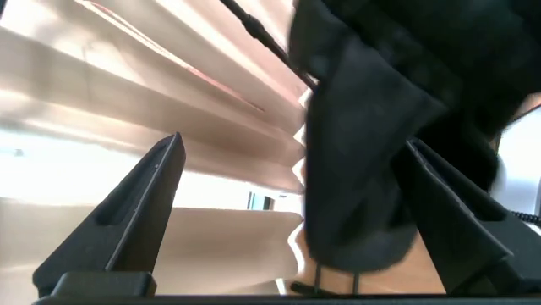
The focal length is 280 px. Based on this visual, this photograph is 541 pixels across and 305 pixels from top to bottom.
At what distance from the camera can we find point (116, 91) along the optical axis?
580mm

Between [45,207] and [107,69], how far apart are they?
0.28 metres

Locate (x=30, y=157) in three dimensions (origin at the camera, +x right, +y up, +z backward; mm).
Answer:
(-395, -9, -462)

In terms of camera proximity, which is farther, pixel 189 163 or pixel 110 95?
pixel 189 163

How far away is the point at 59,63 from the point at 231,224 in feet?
2.03

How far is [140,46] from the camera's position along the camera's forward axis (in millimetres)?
646

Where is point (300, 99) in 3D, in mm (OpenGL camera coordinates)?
(171, 267, -1419)

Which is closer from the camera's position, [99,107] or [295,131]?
[99,107]

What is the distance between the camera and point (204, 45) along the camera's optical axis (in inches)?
30.05

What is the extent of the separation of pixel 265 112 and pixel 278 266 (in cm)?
63.8

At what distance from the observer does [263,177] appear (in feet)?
3.36

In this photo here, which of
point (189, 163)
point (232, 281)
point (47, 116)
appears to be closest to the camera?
point (47, 116)

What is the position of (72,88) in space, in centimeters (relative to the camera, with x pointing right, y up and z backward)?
(-36.3, 11.8, -51.7)

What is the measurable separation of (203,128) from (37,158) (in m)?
0.40

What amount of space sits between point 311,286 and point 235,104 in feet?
2.86

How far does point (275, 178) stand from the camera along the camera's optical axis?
111.1 centimetres

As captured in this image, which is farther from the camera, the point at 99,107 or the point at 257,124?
the point at 257,124

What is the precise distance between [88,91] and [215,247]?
22.26 inches

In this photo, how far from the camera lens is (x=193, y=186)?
0.74 metres

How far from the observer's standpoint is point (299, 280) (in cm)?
128.5

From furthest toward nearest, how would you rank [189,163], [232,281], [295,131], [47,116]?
[295,131], [232,281], [189,163], [47,116]

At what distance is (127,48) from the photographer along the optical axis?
0.62 m

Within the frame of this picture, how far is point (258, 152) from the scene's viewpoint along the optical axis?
1.07m
